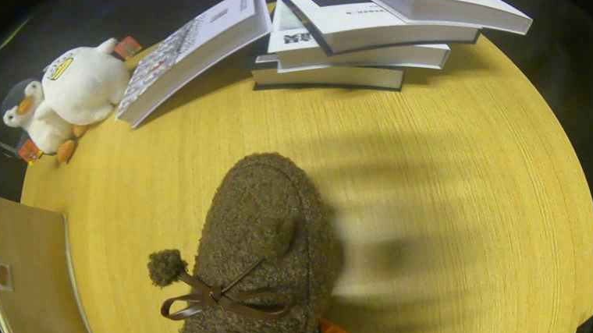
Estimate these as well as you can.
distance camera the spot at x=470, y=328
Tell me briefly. 5.6 in.
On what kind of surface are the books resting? A light wooden tabletop
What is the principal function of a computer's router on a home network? A router directs data between the devices on the home network and the internet.
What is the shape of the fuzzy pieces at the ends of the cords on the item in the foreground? Round, like pom-poms
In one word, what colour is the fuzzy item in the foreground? Brown
